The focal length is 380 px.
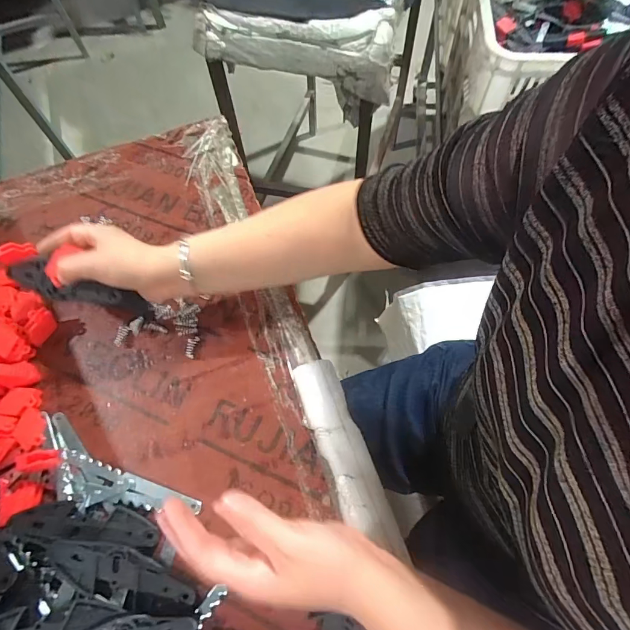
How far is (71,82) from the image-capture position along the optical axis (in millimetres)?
1572

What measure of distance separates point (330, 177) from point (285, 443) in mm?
1261

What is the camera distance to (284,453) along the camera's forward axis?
1.210 ft

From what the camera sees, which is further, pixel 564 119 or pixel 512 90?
pixel 512 90

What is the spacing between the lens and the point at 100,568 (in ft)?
1.008

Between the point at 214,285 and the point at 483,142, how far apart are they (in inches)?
10.12

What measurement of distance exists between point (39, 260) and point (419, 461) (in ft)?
1.685

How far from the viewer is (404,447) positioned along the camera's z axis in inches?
20.68

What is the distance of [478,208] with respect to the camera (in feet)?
0.843

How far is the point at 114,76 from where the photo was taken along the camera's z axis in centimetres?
160.1

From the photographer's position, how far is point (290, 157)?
4.488 feet

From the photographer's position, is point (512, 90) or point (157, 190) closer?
point (157, 190)

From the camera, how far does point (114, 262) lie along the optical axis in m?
0.363

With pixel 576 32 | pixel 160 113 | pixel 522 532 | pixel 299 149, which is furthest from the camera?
pixel 160 113

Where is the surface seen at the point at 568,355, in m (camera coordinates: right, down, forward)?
(0.138, 0.023, 0.211)

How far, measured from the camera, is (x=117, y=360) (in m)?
0.417

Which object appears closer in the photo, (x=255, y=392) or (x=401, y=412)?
(x=255, y=392)

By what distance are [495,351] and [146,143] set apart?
0.537 metres

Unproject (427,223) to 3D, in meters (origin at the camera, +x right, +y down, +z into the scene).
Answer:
(0.084, -0.067, 0.292)

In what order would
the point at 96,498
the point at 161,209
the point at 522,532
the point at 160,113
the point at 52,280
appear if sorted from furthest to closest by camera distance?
1. the point at 160,113
2. the point at 161,209
3. the point at 52,280
4. the point at 96,498
5. the point at 522,532

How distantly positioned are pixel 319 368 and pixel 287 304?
87mm

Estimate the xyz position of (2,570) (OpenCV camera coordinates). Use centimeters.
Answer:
(-26.6, 21.8, 30.8)

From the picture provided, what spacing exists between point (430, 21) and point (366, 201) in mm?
1409
